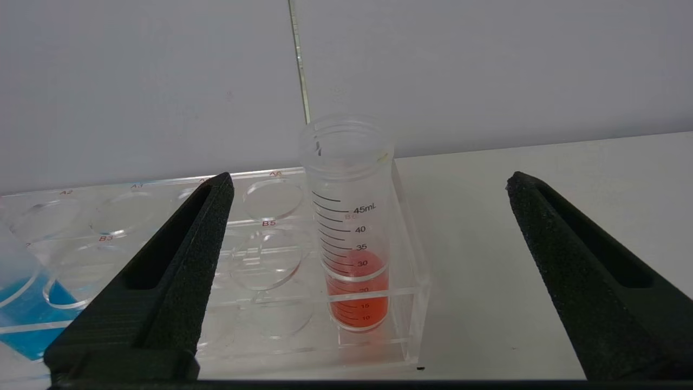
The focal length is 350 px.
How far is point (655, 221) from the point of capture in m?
0.26

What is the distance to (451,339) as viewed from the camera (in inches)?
7.91

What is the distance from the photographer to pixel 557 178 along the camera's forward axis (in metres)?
0.29

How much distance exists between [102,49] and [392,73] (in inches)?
8.39

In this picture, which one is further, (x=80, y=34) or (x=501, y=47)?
(x=501, y=47)

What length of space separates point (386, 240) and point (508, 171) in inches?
8.35

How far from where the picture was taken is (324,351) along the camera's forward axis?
193 millimetres

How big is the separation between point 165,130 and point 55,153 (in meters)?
0.10

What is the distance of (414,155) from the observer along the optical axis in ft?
1.07

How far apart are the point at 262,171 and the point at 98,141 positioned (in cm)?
13.7

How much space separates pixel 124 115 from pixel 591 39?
1.237ft

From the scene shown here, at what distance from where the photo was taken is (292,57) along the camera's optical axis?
10.29 inches

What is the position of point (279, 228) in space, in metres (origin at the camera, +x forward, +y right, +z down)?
(0.257, -0.047, 0.027)

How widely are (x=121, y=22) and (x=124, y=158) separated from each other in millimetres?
116

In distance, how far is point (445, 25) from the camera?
0.26 meters

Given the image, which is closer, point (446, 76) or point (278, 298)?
point (278, 298)

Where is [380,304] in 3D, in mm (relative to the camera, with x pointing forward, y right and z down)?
(154, 17, 50)

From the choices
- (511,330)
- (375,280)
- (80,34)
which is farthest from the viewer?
(80,34)

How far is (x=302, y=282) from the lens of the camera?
0.22m

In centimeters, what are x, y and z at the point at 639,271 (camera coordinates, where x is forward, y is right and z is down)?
(7.2, 6.2, 1.7)

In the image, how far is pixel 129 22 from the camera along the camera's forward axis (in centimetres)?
23.7

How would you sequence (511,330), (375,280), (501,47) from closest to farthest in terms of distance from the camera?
1. (375,280)
2. (511,330)
3. (501,47)

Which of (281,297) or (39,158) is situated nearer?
(281,297)
